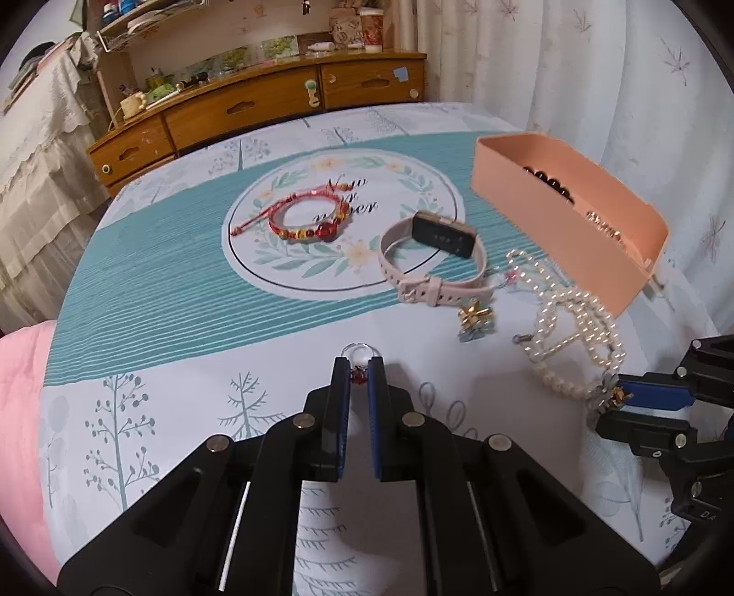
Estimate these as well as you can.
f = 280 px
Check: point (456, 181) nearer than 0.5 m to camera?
yes
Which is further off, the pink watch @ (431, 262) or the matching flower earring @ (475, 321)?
Looks like the pink watch.
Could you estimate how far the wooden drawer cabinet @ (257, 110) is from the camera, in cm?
69.5 cm from the camera.
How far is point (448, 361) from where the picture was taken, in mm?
Roughly 137 mm from the viewpoint.
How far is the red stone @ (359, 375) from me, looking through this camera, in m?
0.135 m, roughly.
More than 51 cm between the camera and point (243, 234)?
no
